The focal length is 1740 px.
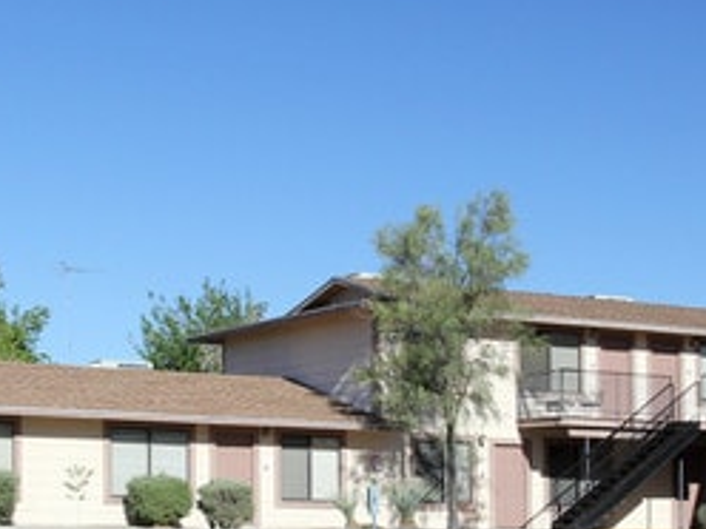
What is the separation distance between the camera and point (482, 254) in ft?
131

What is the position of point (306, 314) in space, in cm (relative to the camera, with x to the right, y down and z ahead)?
(-121, 129, 4481)

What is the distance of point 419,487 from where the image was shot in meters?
40.7

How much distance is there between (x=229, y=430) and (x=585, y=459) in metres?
9.10

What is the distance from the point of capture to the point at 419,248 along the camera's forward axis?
132 feet

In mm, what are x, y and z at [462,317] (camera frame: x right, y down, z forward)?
(2489, 1198, 39481)

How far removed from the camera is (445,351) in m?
39.4

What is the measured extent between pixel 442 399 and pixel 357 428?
2400mm

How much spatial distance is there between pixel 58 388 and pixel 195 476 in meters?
3.68

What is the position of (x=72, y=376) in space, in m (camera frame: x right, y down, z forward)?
(-6.49, 2.61, 40.31)

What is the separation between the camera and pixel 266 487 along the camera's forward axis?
40.4 m

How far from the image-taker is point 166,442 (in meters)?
39.2

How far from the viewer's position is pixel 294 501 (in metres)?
40.7

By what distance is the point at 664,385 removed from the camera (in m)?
43.7

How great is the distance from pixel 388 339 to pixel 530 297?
4977 mm

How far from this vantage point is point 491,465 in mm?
42177

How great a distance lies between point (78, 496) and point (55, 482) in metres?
0.59

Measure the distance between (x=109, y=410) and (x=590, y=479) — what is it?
1237 centimetres
